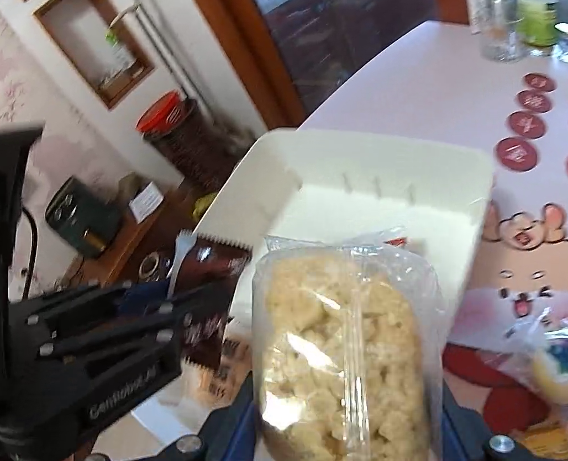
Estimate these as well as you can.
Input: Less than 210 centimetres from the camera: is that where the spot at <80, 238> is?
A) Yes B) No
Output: A
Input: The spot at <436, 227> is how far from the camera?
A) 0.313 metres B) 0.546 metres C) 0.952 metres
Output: A
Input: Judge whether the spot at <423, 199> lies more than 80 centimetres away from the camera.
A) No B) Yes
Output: A
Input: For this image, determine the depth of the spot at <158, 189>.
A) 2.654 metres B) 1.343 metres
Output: B
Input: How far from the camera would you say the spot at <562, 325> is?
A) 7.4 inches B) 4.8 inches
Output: A
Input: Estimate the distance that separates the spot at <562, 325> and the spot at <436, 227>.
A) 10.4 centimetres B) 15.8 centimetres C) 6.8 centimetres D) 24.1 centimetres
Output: B
